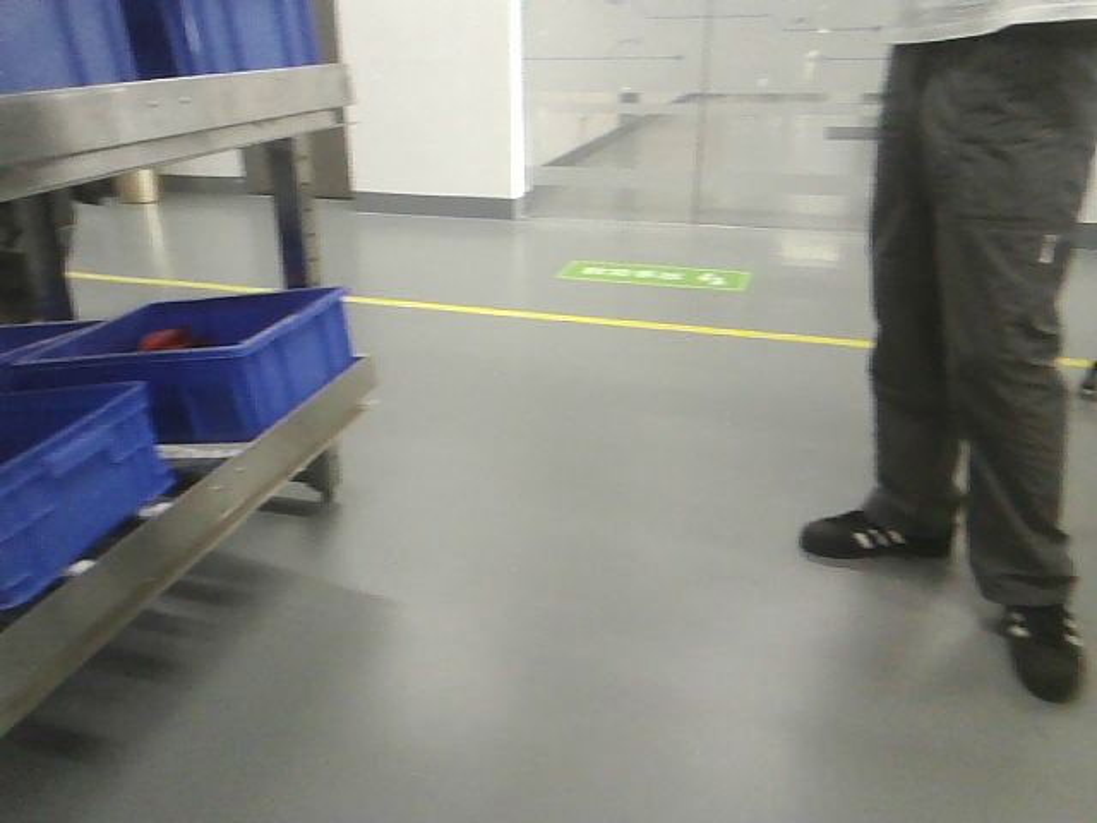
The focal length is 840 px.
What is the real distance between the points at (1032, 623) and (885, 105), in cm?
87.8
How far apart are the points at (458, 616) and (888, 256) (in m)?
0.986
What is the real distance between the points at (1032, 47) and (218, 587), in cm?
160.5
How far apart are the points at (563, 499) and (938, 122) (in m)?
1.058
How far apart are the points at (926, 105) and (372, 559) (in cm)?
126.3
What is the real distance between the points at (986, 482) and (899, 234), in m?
0.442
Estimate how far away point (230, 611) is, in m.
1.544
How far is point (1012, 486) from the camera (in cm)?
132.8
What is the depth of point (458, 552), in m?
1.701
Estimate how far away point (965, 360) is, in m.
1.290
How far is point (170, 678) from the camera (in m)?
1.376
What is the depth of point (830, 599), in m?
1.521
